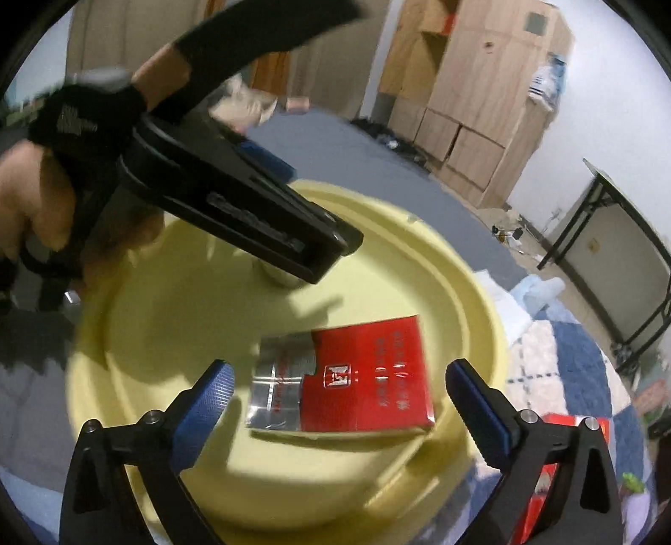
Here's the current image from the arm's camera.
I want to know how far the spot at (494, 205) is from the camera. Measure in feet. Round it. 5
Could you check which is nearer to the camera, the spot at (470, 137) or the spot at (416, 79)? spot at (470, 137)
Let me know the depth of the spot at (521, 189). Measure in feet. Round it. 5
What's the difference between how far the spot at (541, 256) is and how far the spot at (376, 176) is from the camera? Measure in feet. Round it. 3
